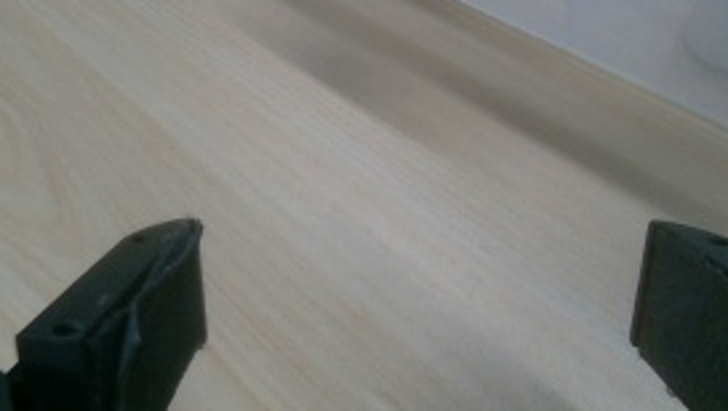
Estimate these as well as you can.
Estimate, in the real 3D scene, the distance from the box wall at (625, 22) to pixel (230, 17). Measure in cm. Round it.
Roughly 14 cm.
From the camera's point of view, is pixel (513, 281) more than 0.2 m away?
nope
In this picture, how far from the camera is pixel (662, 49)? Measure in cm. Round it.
Depth: 18 cm.
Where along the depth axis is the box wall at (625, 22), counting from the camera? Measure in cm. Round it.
Estimated at 19 cm.
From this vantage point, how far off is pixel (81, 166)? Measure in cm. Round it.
Maybe 20 cm.
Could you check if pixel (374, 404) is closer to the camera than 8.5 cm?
nope
